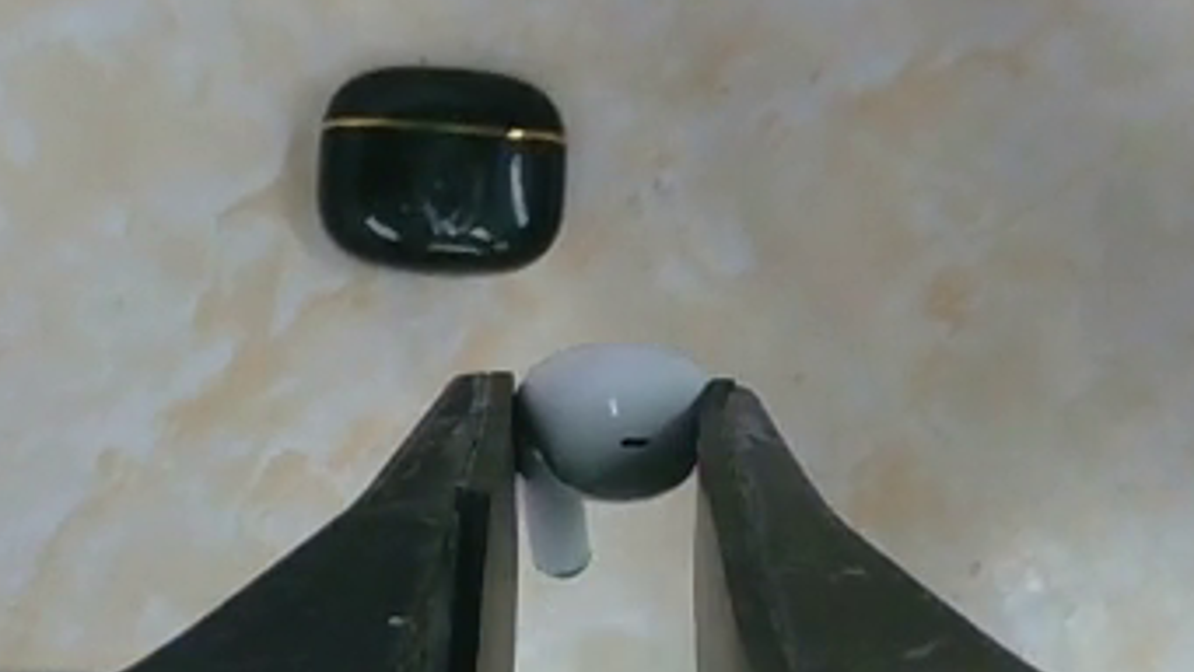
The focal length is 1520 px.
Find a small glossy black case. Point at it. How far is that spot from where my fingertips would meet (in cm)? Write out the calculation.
Where the fingertips would meet: pixel (598, 428), depth ≈ 14.9 cm
Small glossy black case: pixel (442, 166), depth ≈ 32.0 cm
Forward = object depth - fingertip depth = 32.0 - 14.9 = 17.1 cm
Right of the fingertips ≈ -3.3 cm
Down from the fingertips ≈ -3.3 cm
Straight-line distance = √(forward² + right² + down²) = √(17.1² + (-3.3)² + (-3.3)²) = 17.7 cm
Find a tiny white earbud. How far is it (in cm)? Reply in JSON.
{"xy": [618, 414], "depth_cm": 13.6}
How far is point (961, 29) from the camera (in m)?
0.369
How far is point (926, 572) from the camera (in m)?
0.350
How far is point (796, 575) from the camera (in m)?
0.096
